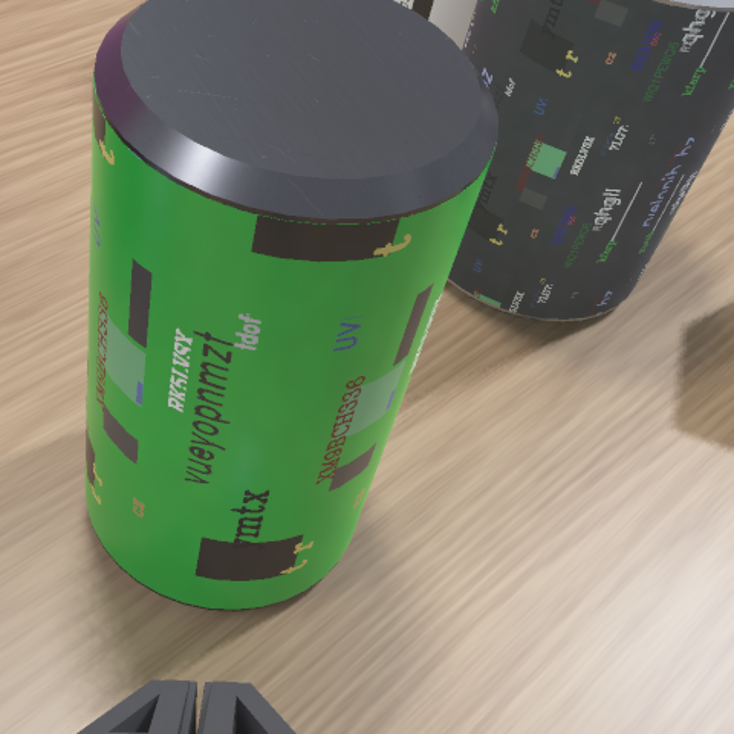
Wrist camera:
Operator: How far must I translate sideways so my jaws align with the can near (x=263, y=277)?
Robot: For the can near (x=263, y=277): 0.8 cm to the right.
Operator: How far must I translate sideways so my jaws align with pixel (x=565, y=430)?
Robot: For pixel (x=565, y=430): 8.7 cm to the right.
Operator: How far must I translate sideways so my jaws align with the can near (x=597, y=139)?
Robot: For the can near (x=597, y=139): 8.8 cm to the right.
Operator: How far must I translate sideways so my jaws align with pixel (x=724, y=266)?
Robot: For pixel (x=724, y=266): 15.5 cm to the right.
Operator: How far must I translate sideways so my jaws align with pixel (x=64, y=500)?
Robot: For pixel (x=64, y=500): 4.2 cm to the left.
Operator: From the end effector's own viewpoint, up or down to point at the can near (x=263, y=277)?
Robot: Shift up, then it points at the can near (x=263, y=277).
